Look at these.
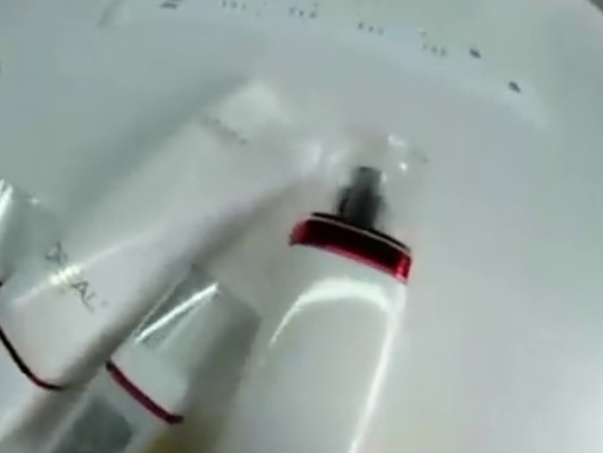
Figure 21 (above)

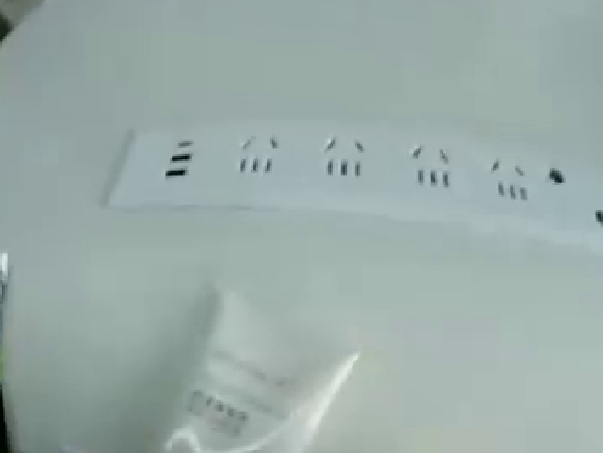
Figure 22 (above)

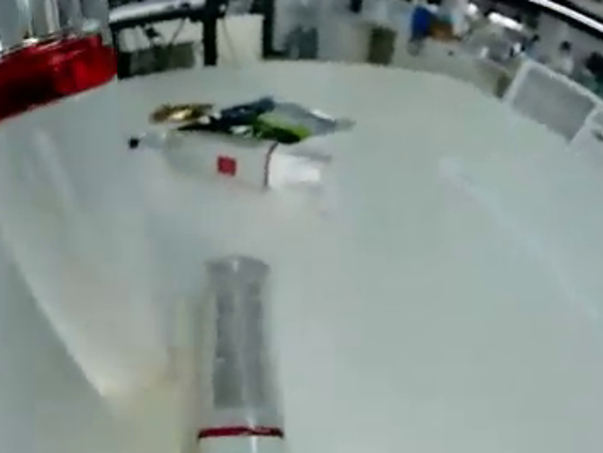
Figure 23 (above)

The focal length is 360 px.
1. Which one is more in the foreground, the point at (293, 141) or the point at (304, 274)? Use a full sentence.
Between the point at (293, 141) and the point at (304, 274), the one that comes first in depth is the point at (304, 274).
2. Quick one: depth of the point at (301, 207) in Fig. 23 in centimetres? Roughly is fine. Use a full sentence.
The point at (301, 207) in Fig. 23 lies at roughly 24 cm from the camera.
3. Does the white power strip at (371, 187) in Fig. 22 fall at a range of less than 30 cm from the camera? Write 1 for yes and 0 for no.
1
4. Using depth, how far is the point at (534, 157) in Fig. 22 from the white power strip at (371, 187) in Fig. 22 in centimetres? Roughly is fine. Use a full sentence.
Taking depth into account, the point at (534, 157) in Fig. 22 and the white power strip at (371, 187) in Fig. 22 are 10 cm apart.
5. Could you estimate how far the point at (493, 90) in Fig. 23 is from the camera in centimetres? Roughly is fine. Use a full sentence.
The point at (493, 90) in Fig. 23 lies at roughly 213 cm from the camera.
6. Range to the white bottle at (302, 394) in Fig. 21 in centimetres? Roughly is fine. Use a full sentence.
The scene depth at the white bottle at (302, 394) in Fig. 21 is 9 cm.
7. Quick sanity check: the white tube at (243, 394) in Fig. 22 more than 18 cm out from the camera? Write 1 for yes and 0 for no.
0
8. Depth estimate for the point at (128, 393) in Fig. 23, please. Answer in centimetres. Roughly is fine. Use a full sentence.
The point at (128, 393) in Fig. 23 has a depth from the camera of 12 cm.
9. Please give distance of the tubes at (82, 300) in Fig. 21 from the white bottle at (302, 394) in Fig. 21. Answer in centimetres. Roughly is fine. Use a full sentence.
The white bottle at (302, 394) in Fig. 21 lies at a distance from the tubes at (82, 300) in Fig. 21 of about 7 cm.
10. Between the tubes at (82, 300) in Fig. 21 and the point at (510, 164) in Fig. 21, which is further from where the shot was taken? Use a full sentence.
Looking at the point at (510, 164) in Fig. 21 and the tubes at (82, 300) in Fig. 21, the one further back is the point at (510, 164) in Fig. 21.
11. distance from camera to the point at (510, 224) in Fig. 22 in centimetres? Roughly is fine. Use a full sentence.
Seen from the camera, the point at (510, 224) in Fig. 22 lies at a depth of 15 cm.
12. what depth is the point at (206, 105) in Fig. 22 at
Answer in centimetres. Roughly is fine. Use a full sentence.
Along the camera's viewing axis, the point at (206, 105) in Fig. 22 is 20 cm out.
